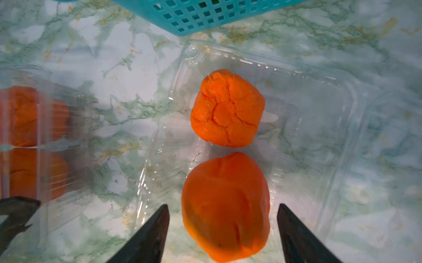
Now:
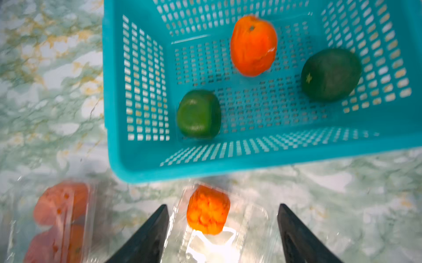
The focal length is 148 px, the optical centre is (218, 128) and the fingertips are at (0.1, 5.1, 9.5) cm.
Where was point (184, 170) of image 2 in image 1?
out of view
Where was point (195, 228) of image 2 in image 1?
[205, 135]
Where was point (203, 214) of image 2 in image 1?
[218, 109]
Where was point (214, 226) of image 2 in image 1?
[238, 129]
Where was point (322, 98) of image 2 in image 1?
out of view
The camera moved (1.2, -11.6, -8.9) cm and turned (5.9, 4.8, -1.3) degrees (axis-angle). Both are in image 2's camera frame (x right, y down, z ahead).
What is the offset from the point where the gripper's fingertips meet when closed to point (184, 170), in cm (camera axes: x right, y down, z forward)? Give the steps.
Match in image 1: out of view, so can't triangulate
Estimated depth ≈ 15.9 cm
Right of the camera ≈ -3.6 cm
Down from the camera ≈ 4.2 cm
From the fingertips = (right, down, depth) − fingertips = (-3.6, 4.2, 15.9) − (0.1, 5.1, 9.5) = (-3.7, -0.9, 6.4) cm
Between the fingers? no
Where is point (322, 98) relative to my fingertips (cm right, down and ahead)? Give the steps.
Match in image 1: out of view, so can't triangulate
Estimated depth ≈ 21.0 cm
Right of the camera ≈ 14.7 cm
Down from the camera ≈ -3.9 cm
From the fingertips = (right, down, depth) − fingertips = (14.7, -3.9, 21.0) − (0.1, 5.1, 9.5) = (14.6, -9.0, 11.5) cm
Between the fingers? no
